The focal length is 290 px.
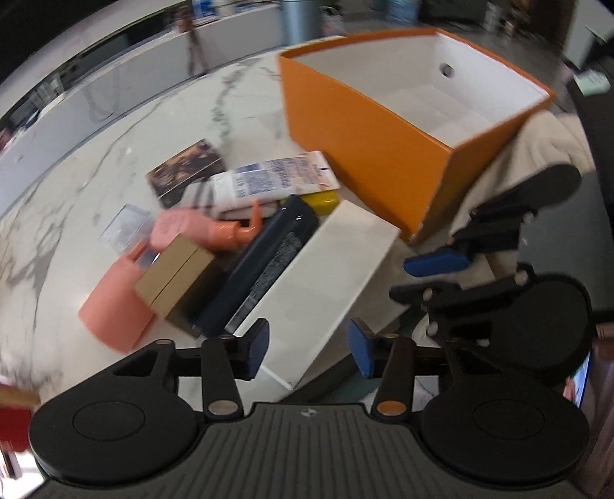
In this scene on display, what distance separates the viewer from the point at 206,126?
1.233 feet

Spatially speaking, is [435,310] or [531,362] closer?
[531,362]

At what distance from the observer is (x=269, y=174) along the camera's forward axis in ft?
0.833

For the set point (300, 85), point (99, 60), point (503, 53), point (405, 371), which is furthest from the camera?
point (503, 53)

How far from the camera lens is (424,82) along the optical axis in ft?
1.319

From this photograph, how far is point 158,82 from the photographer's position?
1.258 metres

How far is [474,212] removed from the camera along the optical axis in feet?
0.544

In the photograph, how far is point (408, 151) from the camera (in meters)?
0.181

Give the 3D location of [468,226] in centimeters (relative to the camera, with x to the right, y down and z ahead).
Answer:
(10.3, -2.0, 16.3)

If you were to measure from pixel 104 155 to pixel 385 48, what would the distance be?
1.568 feet

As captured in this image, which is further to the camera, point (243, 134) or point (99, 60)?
point (99, 60)

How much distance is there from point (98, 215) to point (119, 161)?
0.112 meters

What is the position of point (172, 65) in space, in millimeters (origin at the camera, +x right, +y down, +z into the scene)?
(-777, -1088, 1230)

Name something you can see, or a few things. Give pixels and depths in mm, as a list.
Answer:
- orange box (368, 153): 225 mm
- white box (322, 268): 218 mm

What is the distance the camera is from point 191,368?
92mm

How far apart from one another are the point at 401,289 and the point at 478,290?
0.213 ft

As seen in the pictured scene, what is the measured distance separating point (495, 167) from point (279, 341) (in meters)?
0.230

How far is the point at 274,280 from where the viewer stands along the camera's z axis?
0.711 feet
